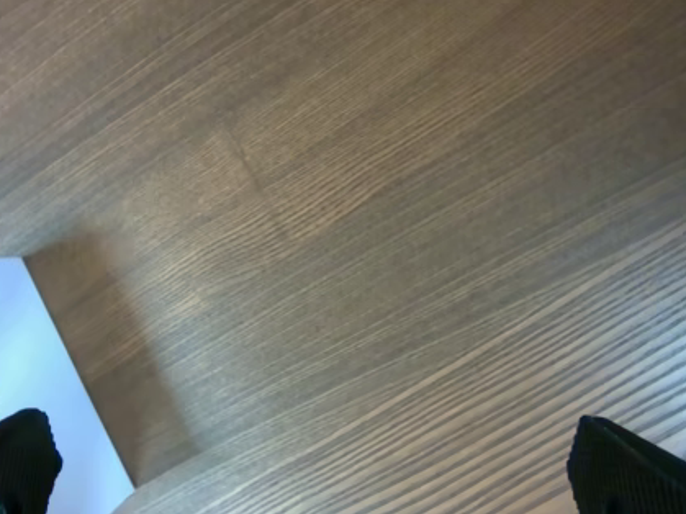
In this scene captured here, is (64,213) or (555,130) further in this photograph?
(64,213)

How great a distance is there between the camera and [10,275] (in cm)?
35.3

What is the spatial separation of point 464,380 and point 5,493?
12.10 inches

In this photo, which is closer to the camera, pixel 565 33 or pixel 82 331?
pixel 565 33

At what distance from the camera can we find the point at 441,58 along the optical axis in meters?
0.35

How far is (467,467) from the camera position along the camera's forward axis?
13.95 inches

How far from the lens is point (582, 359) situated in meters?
0.35

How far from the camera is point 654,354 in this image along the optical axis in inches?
13.56

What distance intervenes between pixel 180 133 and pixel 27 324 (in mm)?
167

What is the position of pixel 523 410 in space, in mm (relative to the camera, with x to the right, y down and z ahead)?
(115, 98, 351)

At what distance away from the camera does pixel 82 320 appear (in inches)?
14.67

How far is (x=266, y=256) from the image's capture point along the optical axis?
14.24 inches

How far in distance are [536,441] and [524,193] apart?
0.16 metres

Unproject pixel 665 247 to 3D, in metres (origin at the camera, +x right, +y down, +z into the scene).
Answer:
(0.201, -0.006, 0.343)

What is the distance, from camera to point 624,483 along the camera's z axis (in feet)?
0.27

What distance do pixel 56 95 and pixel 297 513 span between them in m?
0.34

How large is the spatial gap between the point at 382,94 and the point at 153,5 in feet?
0.58

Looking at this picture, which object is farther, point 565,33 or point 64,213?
point 64,213

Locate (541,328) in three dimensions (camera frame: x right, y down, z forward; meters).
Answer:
(0.126, 0.045, 0.349)

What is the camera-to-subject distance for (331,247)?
0.36 metres

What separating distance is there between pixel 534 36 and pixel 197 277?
0.28m
